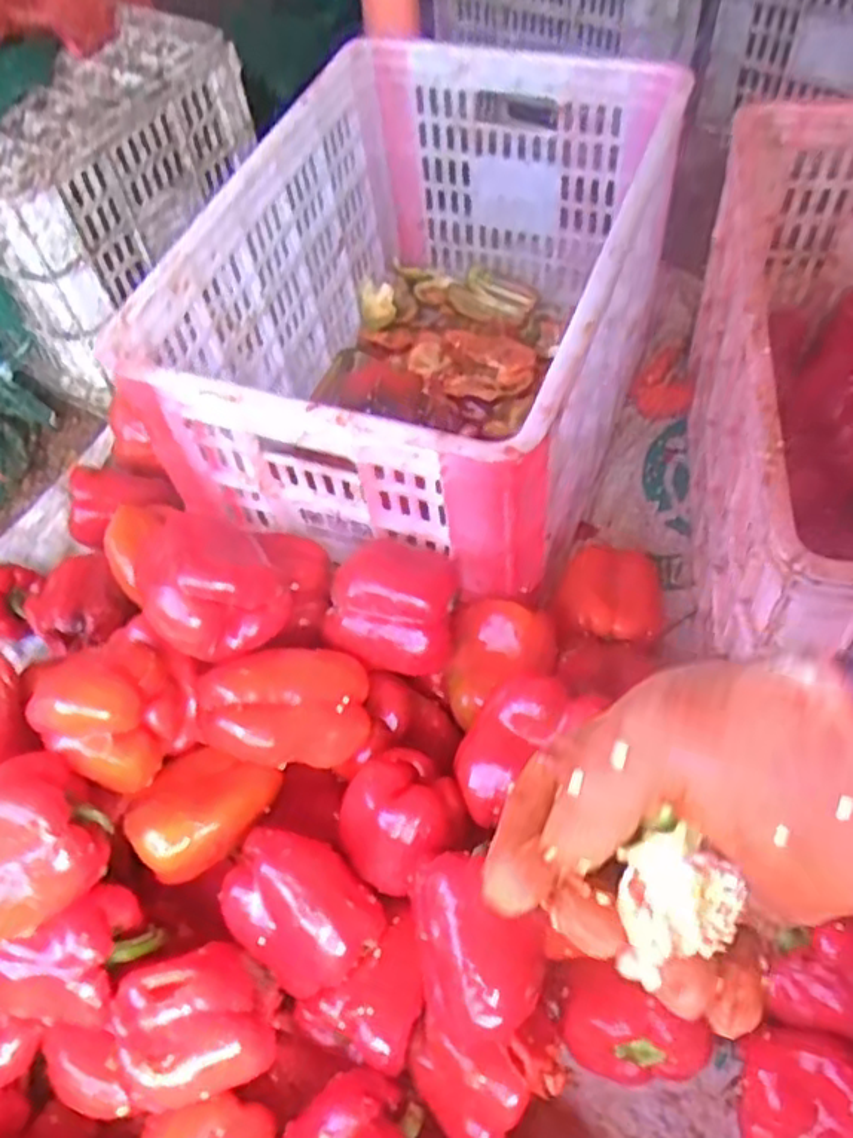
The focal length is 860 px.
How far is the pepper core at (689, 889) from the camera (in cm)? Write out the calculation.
Edge pixels: (660, 814), (660, 986)
Actual size ≈ 5.1 cm
Apparent size = 986 − 814 = 172 px
Depth = focal length × actual size ÷ apparent size = 860 × 5.1 ÷ 172 = 25.5 cm
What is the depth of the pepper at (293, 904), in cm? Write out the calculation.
Edge pixels: (244, 841), (362, 963)
Actual size ≈ 11.8 cm
Apparent size = √((362 − 244)² + (963 − 841)²) = 170 px
Depth = focal length × actual size ÷ apparent size = 860 × 11.8 ÷ 170 = 59.7 cm
